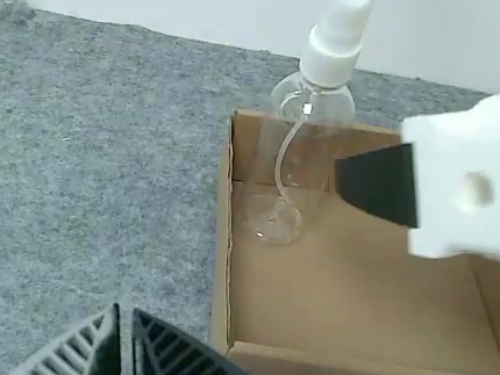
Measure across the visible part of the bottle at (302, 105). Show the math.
Actual size ≈ 3.8 cm
Endpoints: (273, 92), (346, 124)
Apparent size = sqrt((346 - 273)^2 + (124 - 92)^2) = 80 px
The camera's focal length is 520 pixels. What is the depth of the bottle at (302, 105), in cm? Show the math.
Depth = focal length * actual size / apparent size = 520 * 3.8 / 80 = 24.7 cm
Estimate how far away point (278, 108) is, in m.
0.249
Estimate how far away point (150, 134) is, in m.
0.363
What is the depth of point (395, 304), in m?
0.292
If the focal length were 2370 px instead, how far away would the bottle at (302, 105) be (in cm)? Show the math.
Depth = focal length * actual size / apparent size = 2370 * 3.8 / 80 = 112.6 cm
